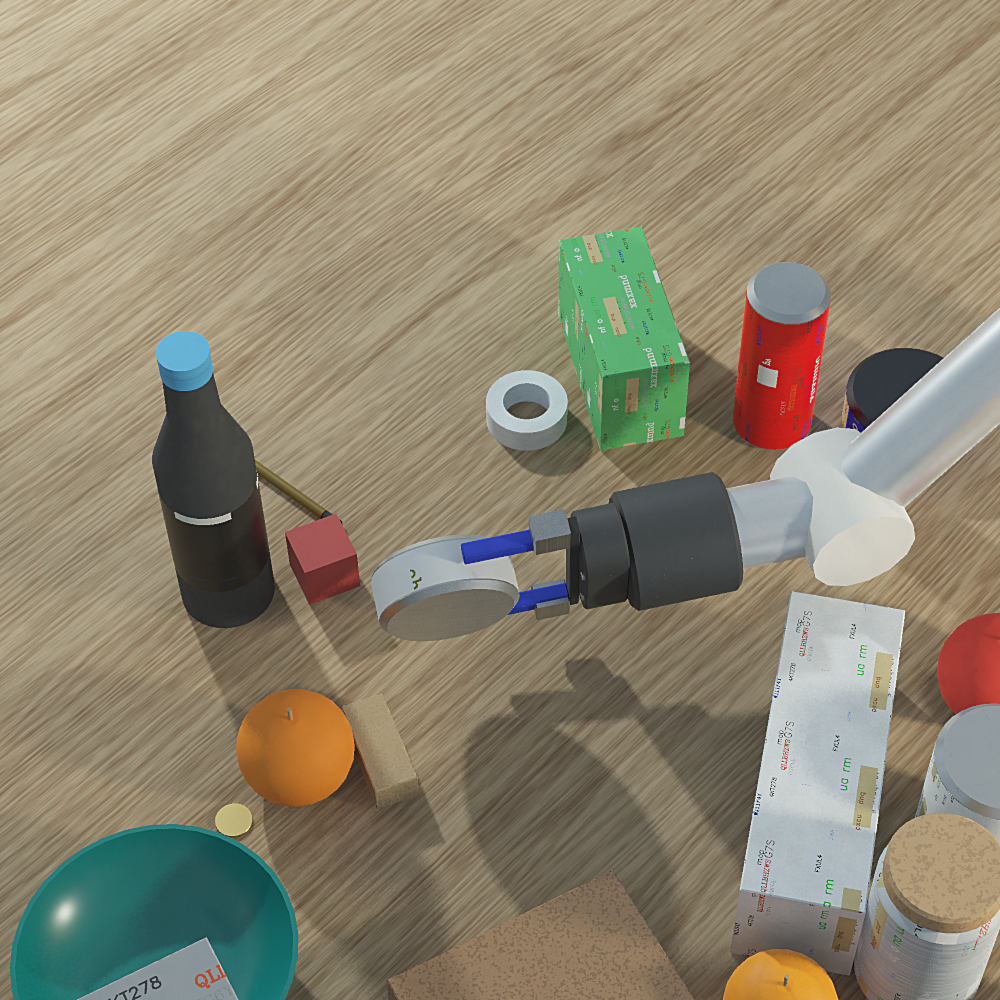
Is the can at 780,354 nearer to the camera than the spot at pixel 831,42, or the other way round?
the can at 780,354

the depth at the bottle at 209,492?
approx. 129 cm

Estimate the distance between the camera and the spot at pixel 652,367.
approx. 143 cm

